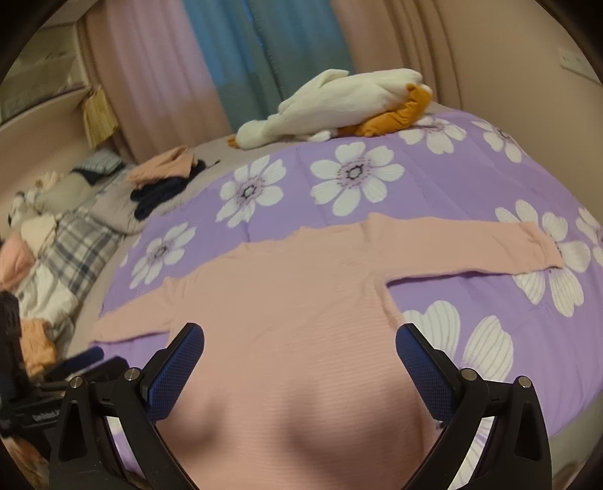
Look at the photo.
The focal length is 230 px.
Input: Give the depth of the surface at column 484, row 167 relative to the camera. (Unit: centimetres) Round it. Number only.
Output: 42
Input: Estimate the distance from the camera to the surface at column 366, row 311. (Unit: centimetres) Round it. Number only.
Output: 29
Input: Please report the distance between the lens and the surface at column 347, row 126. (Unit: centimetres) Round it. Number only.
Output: 65
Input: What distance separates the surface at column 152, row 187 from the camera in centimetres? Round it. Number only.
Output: 73
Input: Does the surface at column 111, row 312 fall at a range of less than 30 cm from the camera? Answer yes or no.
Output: No
